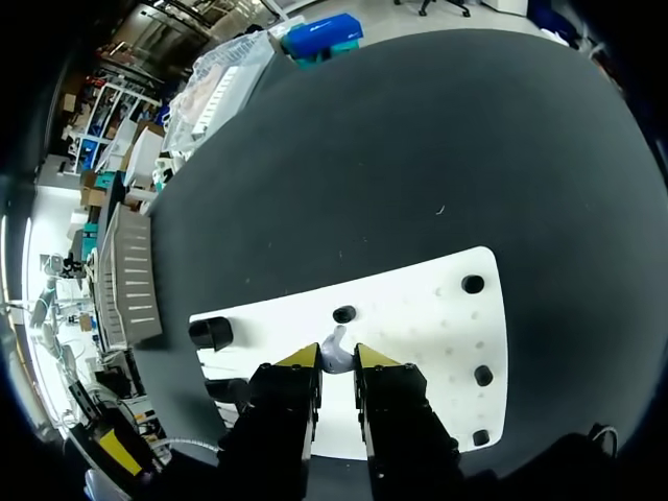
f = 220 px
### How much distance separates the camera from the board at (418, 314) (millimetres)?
125 mm

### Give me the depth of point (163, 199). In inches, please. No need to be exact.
11 in

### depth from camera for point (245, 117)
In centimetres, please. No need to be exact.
20 cm

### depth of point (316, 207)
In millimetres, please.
161 mm

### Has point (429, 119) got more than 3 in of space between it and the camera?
Yes

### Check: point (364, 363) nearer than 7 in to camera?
Yes

